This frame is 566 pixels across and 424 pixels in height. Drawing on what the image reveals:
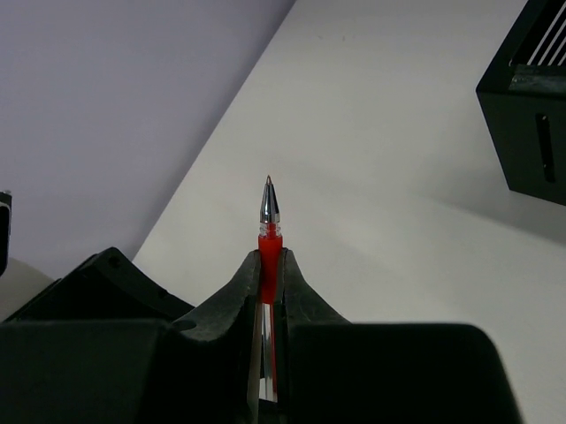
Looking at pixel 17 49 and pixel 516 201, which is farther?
pixel 17 49

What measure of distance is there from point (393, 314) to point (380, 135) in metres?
0.196

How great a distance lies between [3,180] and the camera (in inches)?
19.26

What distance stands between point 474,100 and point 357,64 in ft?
0.584

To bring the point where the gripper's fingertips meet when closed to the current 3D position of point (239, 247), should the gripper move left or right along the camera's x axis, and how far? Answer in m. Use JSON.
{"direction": "left", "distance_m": 0.054}

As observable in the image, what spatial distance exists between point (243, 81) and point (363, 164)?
0.374 metres

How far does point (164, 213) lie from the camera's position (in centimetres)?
61.1

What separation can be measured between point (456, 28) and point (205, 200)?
40.0cm

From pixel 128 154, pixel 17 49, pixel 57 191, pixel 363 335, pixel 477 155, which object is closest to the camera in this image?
pixel 363 335

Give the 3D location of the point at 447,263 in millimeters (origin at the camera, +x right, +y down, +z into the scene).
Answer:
(135, 40, 287)

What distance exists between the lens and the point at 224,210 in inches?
19.92

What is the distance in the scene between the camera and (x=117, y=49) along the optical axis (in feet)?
1.695

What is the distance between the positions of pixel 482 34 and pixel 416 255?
24.8cm

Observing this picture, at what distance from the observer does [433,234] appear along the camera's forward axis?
0.304m

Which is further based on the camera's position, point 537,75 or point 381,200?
point 381,200

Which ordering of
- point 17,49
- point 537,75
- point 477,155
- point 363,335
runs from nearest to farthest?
1. point 363,335
2. point 537,75
3. point 477,155
4. point 17,49

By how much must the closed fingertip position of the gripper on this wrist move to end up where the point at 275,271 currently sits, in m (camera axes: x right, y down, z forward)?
(0.002, 0.001, -0.024)

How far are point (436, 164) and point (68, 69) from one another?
1.652ft

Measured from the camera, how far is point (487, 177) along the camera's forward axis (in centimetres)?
29.5

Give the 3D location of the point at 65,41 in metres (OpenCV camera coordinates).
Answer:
(-0.303, -0.239, 0.477)

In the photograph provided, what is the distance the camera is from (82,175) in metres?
0.547

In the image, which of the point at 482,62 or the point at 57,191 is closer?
the point at 482,62

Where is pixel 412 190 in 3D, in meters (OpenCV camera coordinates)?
(0.123, -0.023, 0.334)

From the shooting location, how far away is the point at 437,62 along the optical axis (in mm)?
381

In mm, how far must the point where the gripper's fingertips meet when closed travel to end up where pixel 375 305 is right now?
193

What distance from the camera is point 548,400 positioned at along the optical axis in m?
0.216

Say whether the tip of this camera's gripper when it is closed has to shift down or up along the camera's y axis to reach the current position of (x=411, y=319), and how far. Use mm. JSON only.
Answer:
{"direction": "down", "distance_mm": 67}
